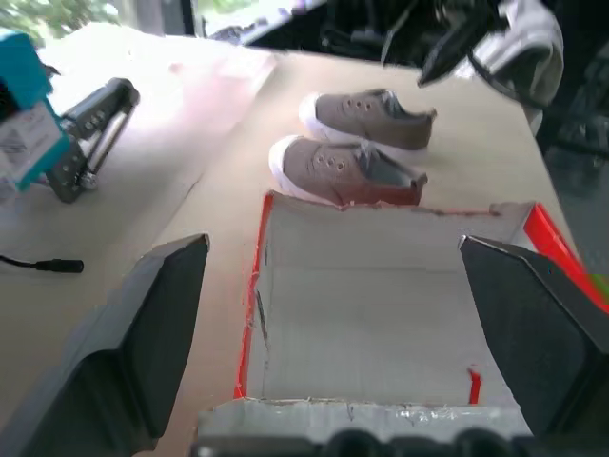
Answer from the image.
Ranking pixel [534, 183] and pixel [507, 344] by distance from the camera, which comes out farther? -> pixel [534, 183]
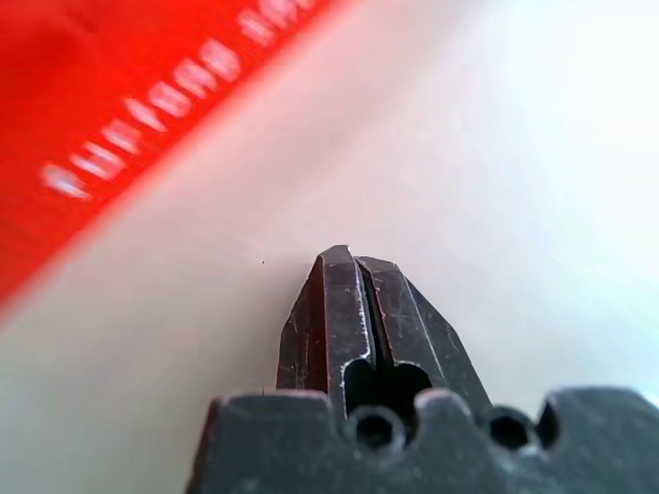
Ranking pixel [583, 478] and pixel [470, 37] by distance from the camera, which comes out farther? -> pixel [470, 37]
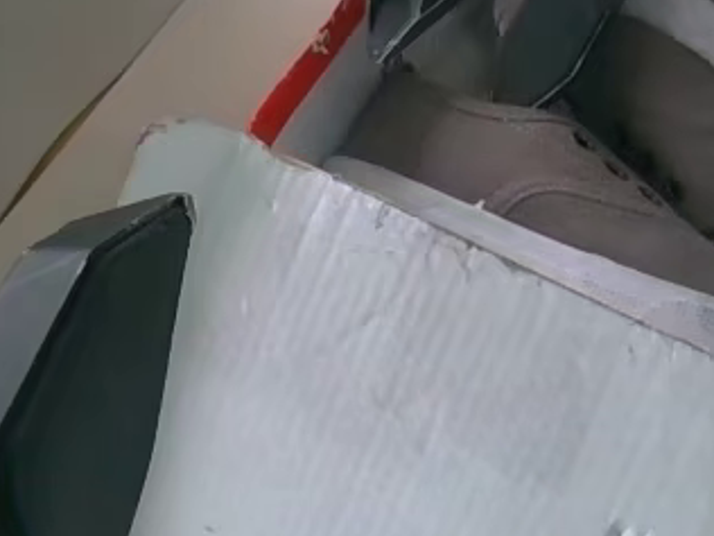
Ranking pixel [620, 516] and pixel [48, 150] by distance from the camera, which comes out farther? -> pixel [48, 150]
